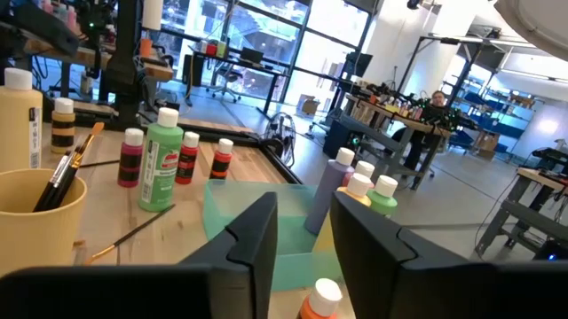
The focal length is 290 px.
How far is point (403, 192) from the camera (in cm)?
339.5
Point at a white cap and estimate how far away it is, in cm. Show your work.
Location: (326, 296)
Endpoints: (312, 291), (337, 303)
Size in the image = √((337 - 312)² + (303 - 291)²) = 28 px
Actual size ≈ 2.4 cm
Distance = focal length · actual size / size in the image = 290 · 2.4 / 28 = 24.9 cm
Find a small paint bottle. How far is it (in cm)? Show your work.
Location: (188, 154)
Endpoints: (182, 183), (193, 133)
Size in the image = √((193 - 182)² + (183 - 133)²) = 51 px
Actual size ≈ 10.1 cm
Distance = focal length · actual size / size in the image = 290 · 10.1 / 51 = 57.4 cm
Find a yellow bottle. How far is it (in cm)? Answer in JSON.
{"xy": [356, 190], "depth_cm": 38.2}
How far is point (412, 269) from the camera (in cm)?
5.7
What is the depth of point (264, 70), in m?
4.434
